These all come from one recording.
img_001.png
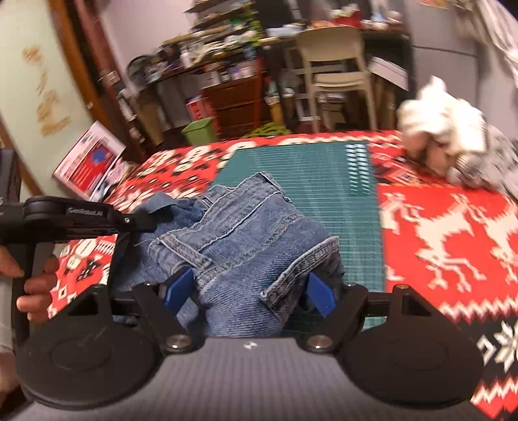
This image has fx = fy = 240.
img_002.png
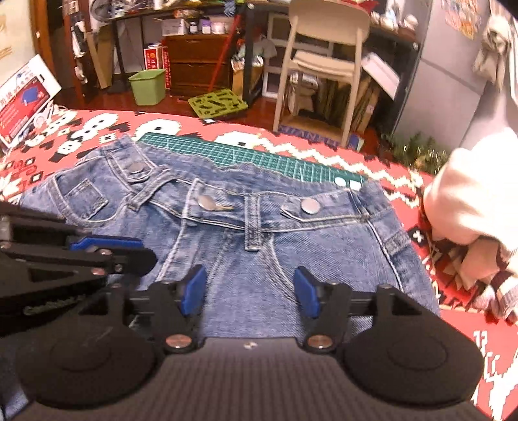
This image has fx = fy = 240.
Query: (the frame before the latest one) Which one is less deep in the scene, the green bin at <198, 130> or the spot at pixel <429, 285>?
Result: The spot at pixel <429, 285>.
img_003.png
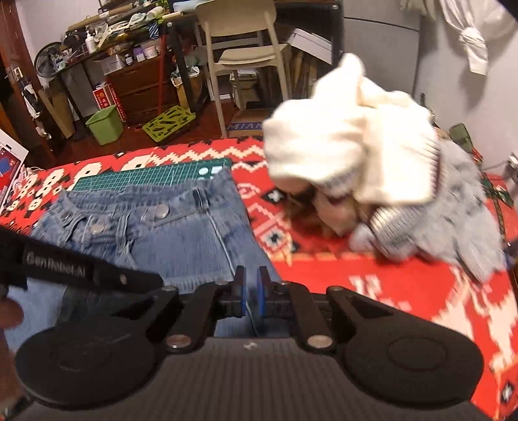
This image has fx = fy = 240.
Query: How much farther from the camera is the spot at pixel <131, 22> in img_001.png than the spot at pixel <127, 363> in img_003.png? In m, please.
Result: 1.72 m.
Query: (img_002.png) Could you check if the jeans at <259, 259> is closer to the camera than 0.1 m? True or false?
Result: False.
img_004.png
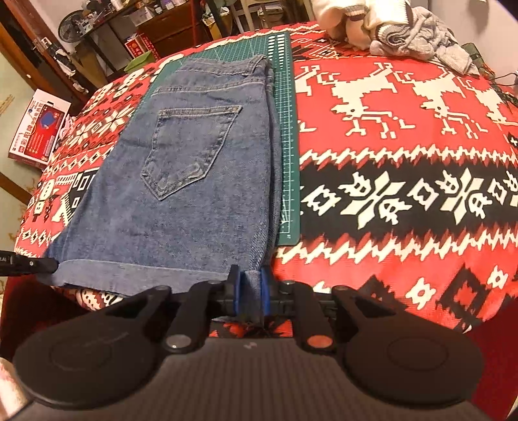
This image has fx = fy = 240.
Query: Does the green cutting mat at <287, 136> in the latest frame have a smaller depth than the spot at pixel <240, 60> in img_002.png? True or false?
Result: True.
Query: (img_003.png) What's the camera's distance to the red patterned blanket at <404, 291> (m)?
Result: 0.17 m.
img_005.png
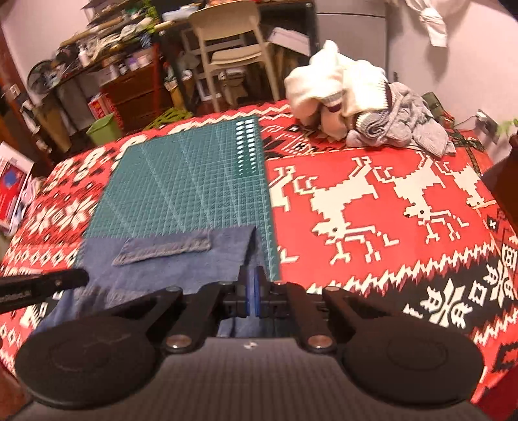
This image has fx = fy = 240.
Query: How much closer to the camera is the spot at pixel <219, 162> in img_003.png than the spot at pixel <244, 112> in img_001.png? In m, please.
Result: 1.49 m.
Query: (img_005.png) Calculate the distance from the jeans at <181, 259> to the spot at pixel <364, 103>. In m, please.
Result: 0.32 m.
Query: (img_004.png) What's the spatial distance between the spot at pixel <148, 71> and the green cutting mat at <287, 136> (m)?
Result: 0.50 m.
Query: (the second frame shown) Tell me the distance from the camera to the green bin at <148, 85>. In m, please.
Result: 1.40 m.
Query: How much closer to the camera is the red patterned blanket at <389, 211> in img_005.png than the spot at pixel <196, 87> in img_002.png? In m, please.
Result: 1.27 m.
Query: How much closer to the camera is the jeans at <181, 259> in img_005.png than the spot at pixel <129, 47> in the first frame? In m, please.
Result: 1.76 m.
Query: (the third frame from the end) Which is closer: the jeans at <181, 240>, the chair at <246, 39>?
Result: The jeans.
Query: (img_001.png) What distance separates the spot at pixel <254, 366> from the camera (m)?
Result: 0.05 m.
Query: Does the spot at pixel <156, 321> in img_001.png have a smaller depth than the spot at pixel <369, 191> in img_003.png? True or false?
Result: True.
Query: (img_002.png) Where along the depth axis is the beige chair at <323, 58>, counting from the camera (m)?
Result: 0.99 m.
